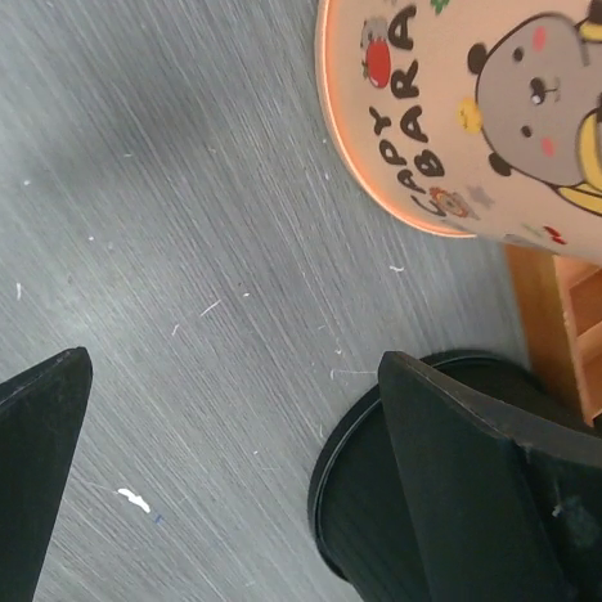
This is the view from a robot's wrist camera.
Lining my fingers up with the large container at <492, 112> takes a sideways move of 97 mm right.
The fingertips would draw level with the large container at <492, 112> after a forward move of 94 mm.
